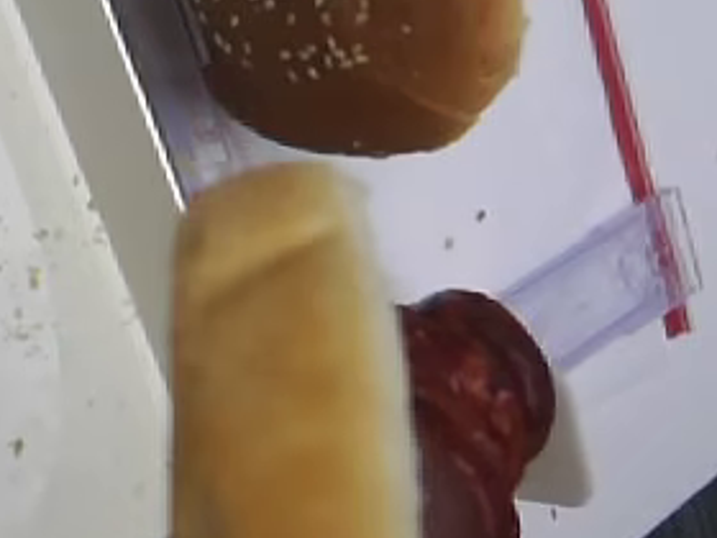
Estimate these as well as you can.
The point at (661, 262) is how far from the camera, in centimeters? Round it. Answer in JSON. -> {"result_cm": 42}
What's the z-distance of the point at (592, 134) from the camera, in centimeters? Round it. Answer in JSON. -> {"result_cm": 41}
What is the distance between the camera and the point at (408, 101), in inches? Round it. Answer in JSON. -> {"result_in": 10}
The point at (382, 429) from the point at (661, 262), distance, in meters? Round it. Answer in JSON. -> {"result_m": 0.36}
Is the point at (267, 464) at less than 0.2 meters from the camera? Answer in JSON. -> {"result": true}
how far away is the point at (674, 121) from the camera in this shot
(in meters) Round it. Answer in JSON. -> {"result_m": 0.43}
